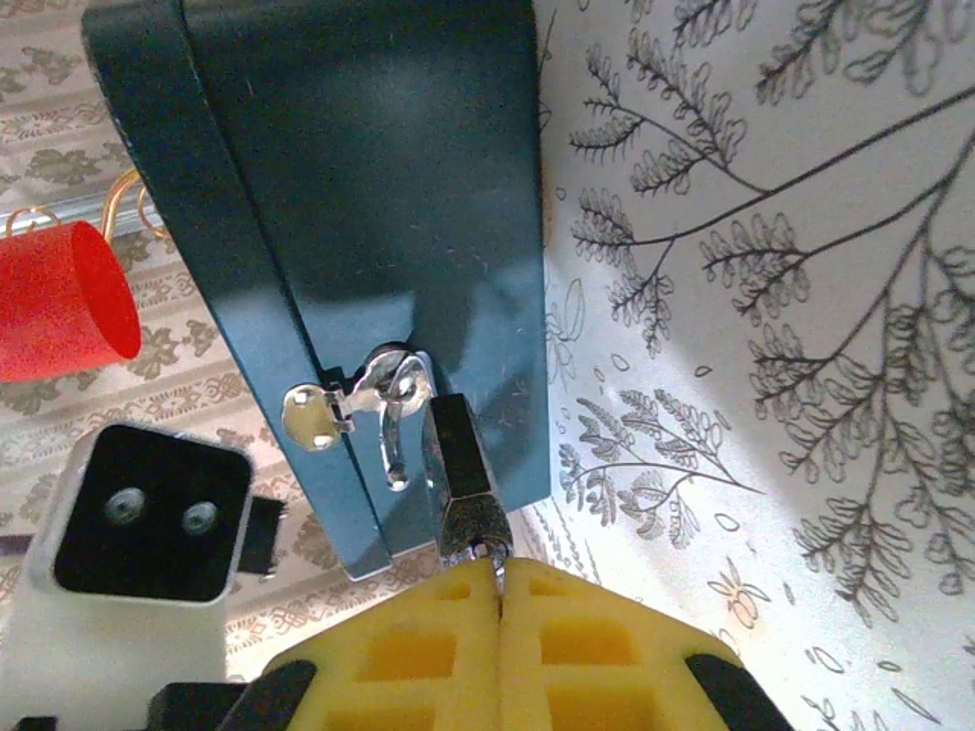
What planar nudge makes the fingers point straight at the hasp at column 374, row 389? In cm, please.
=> left 2.9 centimeters, up 0.6 centimeters
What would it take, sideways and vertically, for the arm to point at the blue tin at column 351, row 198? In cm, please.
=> left 2.9 centimeters, up 5.2 centimeters
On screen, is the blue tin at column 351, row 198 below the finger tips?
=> no
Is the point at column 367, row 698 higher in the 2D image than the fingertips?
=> no
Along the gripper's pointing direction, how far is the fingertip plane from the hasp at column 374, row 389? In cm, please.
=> 5.8 centimeters
